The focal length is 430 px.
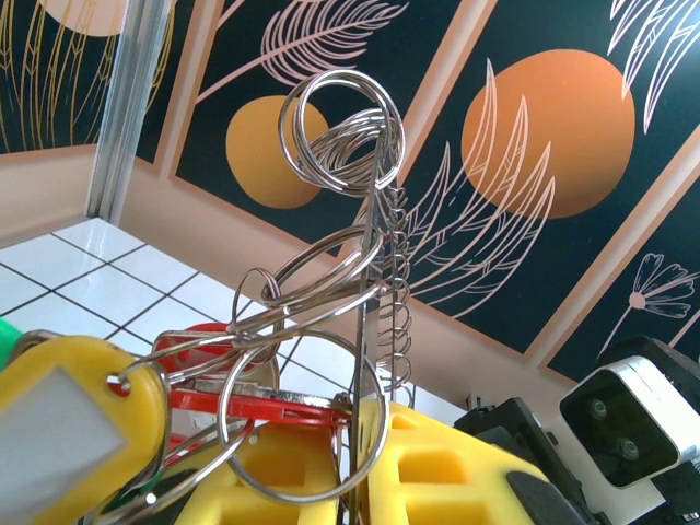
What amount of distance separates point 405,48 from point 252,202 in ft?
1.10

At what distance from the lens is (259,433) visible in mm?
75

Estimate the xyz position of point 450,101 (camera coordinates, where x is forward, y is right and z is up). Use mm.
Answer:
(610, 145, 232)

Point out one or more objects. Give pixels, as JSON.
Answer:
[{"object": "keys", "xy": [205, 351]}, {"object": "keyring", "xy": [382, 408]}, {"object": "yellow plastic tag", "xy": [66, 422]}]

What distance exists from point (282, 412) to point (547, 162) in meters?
0.63

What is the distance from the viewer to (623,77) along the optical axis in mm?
557

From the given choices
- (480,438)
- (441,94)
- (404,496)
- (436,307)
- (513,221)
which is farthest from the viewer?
(436,307)

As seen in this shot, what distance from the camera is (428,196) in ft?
2.17

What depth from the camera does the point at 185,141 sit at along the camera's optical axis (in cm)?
71.0

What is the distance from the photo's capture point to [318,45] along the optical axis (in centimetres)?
62.0

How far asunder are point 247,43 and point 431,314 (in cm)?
51.1

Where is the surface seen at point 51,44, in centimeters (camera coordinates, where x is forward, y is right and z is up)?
(53.6, -37.0, 27.6)

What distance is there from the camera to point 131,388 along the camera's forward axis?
0.226 ft

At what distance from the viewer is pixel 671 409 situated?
0.560 ft

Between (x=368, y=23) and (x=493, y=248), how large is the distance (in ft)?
1.23

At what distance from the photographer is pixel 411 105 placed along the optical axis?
2.042 feet

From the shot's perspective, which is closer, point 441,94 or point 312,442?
point 312,442

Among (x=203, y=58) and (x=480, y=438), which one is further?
(x=203, y=58)
